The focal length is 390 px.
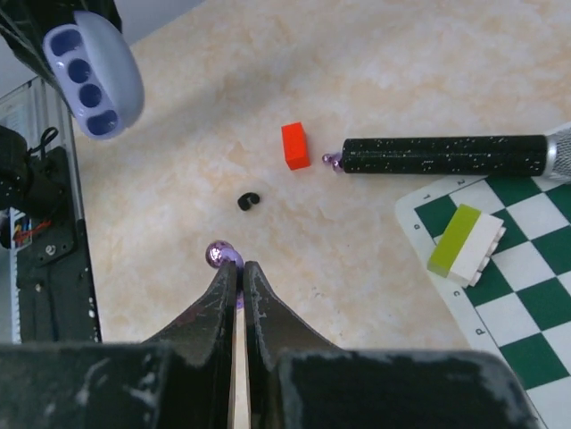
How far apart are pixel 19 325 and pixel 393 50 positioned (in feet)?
2.01

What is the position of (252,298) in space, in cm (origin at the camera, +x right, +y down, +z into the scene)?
(-0.9, 2.3, 10.4)

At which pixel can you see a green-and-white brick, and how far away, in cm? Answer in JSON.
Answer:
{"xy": [464, 242], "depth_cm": 36.1}

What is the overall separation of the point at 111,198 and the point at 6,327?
0.22 metres

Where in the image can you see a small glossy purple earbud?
[221,255]

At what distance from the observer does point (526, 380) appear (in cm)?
33.7

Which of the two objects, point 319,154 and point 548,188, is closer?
point 548,188

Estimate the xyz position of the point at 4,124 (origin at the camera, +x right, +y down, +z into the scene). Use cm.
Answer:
(-52.1, -16.7, 67.0)

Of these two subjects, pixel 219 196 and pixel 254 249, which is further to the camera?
pixel 219 196

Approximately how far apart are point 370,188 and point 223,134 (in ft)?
0.70

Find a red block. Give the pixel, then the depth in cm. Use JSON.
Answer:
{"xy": [293, 145], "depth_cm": 45.8}

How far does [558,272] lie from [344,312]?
0.19 m

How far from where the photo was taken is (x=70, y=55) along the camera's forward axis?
200 mm

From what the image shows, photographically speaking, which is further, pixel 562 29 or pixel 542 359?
pixel 562 29

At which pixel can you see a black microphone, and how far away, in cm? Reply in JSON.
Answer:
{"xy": [444, 155], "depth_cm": 39.5}

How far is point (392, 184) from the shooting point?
1.426 ft

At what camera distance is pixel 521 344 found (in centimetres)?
34.7

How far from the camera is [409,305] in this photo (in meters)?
0.38

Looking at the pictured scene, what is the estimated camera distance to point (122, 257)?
492mm

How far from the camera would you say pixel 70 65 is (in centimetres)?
20.1

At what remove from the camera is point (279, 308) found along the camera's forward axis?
3.80 inches
